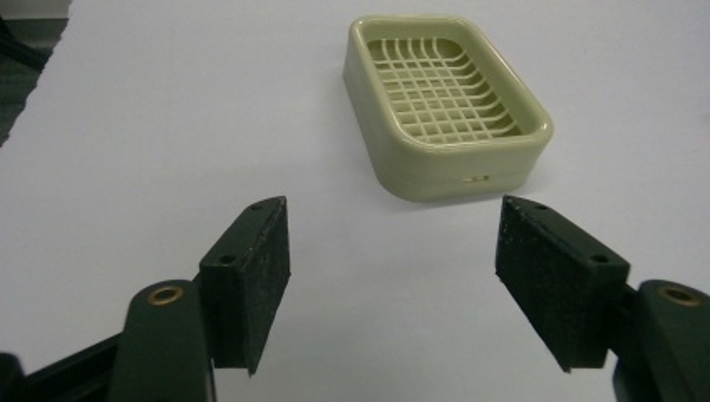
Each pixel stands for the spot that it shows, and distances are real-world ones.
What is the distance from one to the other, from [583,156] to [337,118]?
14.5cm

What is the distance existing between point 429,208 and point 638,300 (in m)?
0.115

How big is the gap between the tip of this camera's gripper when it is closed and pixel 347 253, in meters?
0.050

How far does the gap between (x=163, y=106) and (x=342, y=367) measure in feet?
0.554

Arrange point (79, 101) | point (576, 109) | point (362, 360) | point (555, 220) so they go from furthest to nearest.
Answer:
point (576, 109), point (79, 101), point (362, 360), point (555, 220)

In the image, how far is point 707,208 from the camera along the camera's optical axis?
193 mm

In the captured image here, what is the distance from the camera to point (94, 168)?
0.565 feet

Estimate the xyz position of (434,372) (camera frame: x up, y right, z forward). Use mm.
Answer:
(-63, 30, 131)

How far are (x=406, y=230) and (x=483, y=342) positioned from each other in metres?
0.056

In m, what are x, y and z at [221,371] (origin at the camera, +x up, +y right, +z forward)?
(-0.060, -0.046, 0.126)

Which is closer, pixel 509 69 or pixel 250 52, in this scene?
pixel 509 69

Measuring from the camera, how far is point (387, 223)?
169 mm

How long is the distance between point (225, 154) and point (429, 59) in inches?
5.48

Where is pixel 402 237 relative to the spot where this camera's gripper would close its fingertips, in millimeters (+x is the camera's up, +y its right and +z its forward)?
(-10, 12, 53)

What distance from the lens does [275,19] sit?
272 mm

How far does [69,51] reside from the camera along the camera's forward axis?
224mm

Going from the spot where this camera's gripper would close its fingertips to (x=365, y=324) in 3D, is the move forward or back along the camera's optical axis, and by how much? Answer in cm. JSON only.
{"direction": "forward", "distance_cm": 2.8}

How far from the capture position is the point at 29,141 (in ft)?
0.584

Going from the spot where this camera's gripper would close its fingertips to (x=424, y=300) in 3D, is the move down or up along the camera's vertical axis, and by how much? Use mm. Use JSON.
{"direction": "down", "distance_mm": 34}

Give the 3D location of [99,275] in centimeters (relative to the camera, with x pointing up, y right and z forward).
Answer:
(-3.0, -10.0, 14.1)

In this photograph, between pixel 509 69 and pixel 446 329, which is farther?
pixel 509 69

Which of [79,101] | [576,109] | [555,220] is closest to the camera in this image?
[555,220]

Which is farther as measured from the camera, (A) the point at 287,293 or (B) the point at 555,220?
(A) the point at 287,293

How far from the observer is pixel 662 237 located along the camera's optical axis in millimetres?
179

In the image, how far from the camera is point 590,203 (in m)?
0.188

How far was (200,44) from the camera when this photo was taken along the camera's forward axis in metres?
0.243

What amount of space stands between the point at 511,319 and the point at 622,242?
7.8cm
